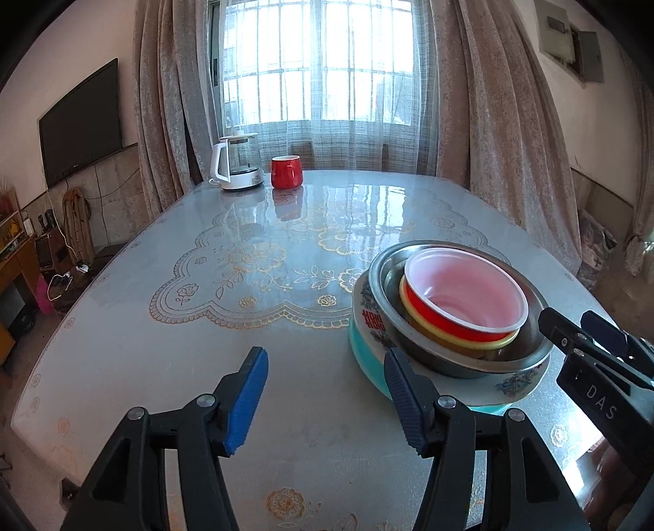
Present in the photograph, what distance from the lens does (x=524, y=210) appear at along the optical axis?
803mm

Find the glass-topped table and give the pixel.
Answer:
[245, 286]

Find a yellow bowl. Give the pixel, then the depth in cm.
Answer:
(453, 339), 15.2 cm

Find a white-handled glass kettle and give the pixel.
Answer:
(237, 163)

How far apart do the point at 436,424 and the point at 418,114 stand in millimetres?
1279

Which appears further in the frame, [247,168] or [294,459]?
[247,168]

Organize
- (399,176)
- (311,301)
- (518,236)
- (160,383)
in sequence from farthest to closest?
(399,176)
(518,236)
(311,301)
(160,383)

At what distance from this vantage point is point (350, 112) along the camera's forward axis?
93.5 centimetres

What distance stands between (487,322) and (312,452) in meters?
0.19

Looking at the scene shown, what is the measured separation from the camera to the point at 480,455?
5.34 inches

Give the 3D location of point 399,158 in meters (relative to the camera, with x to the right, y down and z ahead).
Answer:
(0.356, -0.603, 1.052)

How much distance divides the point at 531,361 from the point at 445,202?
587 mm

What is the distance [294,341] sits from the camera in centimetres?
24.1

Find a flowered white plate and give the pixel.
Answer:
(511, 386)

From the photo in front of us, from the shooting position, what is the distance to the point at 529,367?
0.11 metres

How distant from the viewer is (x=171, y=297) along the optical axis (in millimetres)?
290

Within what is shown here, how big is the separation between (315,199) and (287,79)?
34.51 inches

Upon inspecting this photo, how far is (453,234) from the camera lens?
43.9cm

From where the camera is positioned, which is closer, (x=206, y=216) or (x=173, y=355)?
(x=173, y=355)

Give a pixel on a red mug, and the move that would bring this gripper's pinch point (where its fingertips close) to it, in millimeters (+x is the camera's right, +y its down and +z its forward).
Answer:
(286, 172), offset (-102, -334, 482)

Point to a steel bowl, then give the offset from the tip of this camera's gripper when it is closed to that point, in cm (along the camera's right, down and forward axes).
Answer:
(478, 364), offset (8.9, 1.1, -1.0)

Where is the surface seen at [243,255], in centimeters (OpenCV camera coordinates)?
(-12.6, -4.5, 37.1)

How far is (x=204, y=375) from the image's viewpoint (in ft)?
0.67
